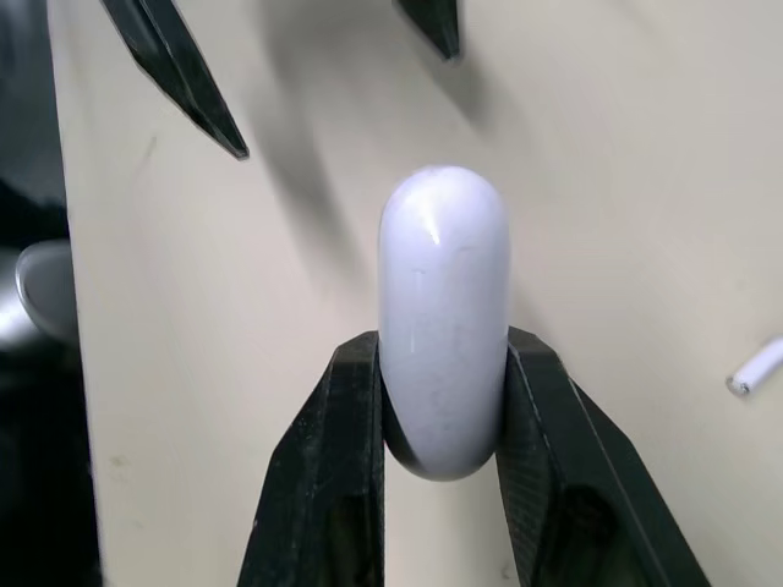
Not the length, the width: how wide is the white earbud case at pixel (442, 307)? The white earbud case at pixel (442, 307): about 2.0 cm.
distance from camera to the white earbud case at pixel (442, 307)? Somewhere near 6.8 cm.
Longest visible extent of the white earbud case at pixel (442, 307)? Best guess, 4.9 cm.
